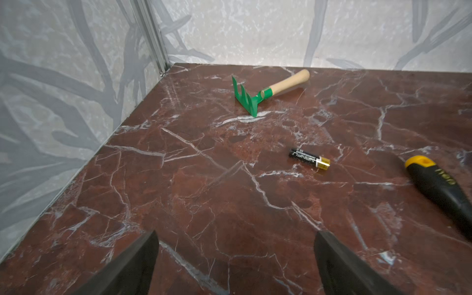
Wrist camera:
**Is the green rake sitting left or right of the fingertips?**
right

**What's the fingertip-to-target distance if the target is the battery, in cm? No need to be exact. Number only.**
16

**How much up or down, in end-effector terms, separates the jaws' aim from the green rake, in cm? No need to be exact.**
up by 3

